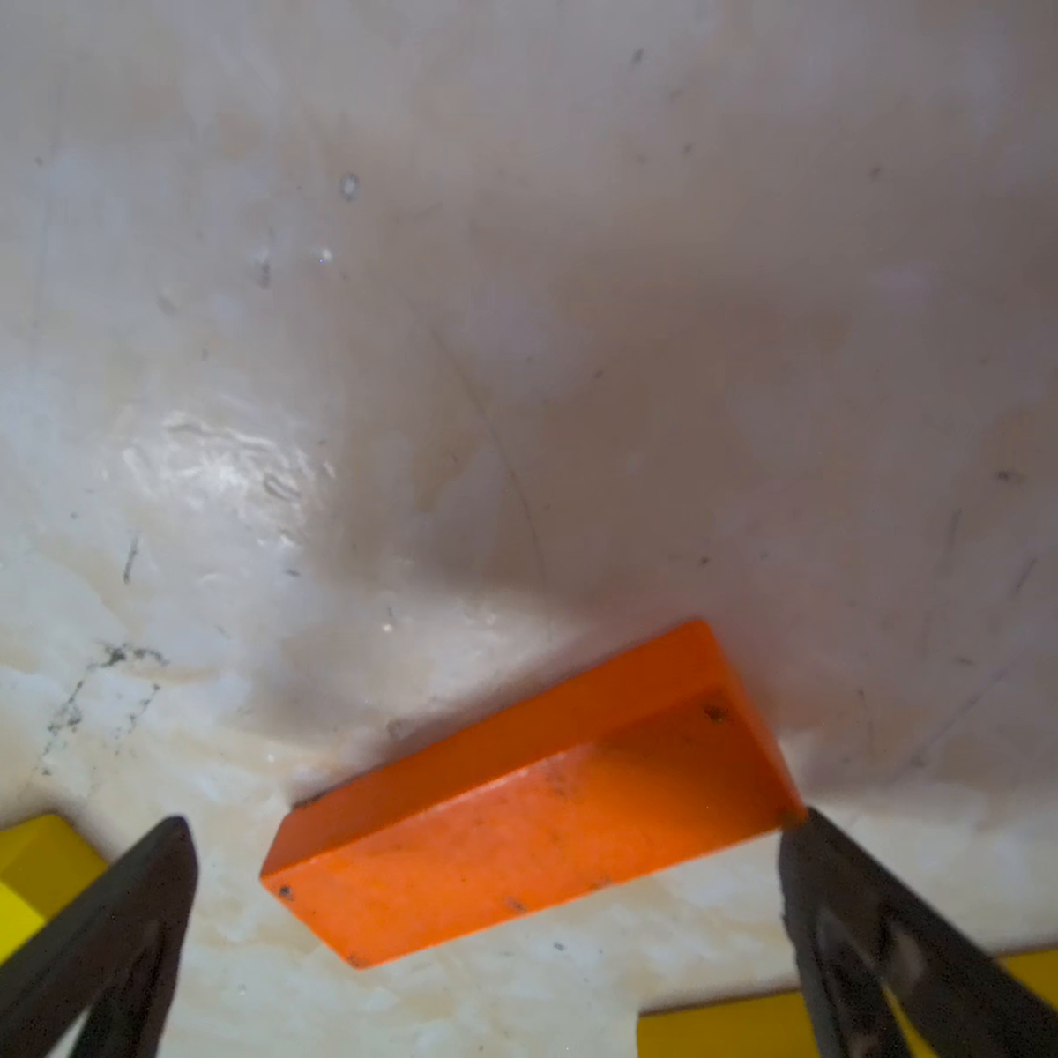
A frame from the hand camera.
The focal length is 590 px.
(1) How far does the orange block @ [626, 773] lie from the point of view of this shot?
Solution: Seen from the camera, the orange block @ [626, 773] lies at a depth of 8.7 centimeters.
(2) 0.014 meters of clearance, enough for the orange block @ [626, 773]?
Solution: No
